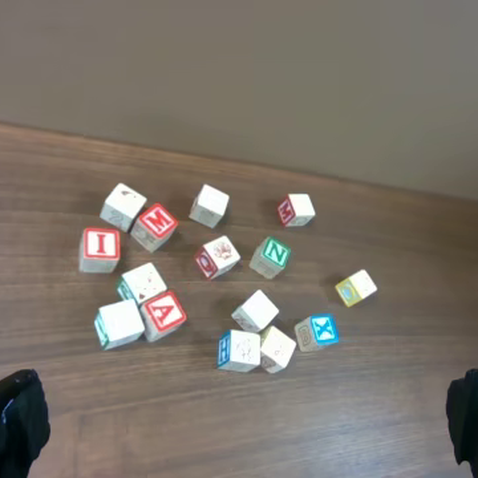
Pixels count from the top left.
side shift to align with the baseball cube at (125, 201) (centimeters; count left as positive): 12
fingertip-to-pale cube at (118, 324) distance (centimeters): 29
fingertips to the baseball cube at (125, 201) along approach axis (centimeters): 32
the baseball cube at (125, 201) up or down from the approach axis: down
